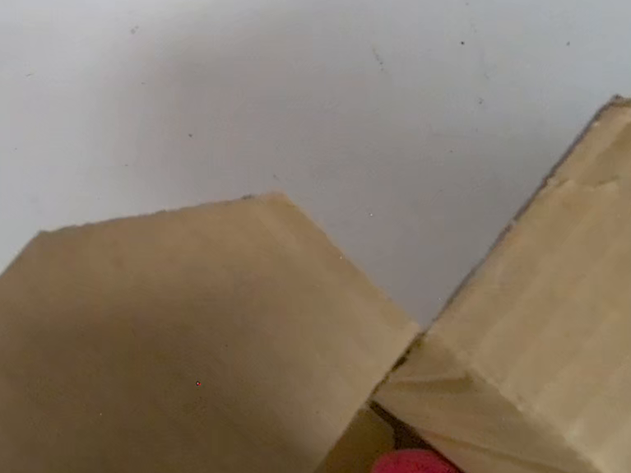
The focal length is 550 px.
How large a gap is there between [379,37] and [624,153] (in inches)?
8.43

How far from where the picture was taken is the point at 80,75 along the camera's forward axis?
0.964 ft

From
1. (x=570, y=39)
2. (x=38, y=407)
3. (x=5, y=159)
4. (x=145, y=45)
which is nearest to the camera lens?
(x=38, y=407)

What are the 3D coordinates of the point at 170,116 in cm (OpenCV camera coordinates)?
(-8.0, -6.1, 29.3)

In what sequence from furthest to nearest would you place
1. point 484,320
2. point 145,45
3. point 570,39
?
point 570,39
point 145,45
point 484,320

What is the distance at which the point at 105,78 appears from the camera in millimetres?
295

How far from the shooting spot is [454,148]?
30.4cm

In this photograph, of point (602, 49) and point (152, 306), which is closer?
point (152, 306)

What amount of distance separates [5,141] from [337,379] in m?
0.26

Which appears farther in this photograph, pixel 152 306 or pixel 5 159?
pixel 5 159

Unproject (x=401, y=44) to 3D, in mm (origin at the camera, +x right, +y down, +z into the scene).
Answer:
(41, -96, 315)

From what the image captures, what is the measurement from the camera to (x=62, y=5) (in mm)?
302

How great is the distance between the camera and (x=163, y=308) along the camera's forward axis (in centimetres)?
9.9

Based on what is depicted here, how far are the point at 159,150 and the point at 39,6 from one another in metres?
0.11

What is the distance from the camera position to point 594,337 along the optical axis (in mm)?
114

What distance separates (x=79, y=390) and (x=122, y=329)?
12 mm

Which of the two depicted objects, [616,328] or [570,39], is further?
[570,39]

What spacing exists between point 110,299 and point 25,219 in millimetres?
214

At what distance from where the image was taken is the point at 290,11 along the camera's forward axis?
0.31 metres

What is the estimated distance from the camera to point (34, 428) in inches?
3.42

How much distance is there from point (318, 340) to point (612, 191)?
6.2 centimetres

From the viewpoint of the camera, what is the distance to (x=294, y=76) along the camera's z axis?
0.30 metres

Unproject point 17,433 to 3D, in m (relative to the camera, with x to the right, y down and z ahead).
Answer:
(-0.051, 0.032, 0.086)
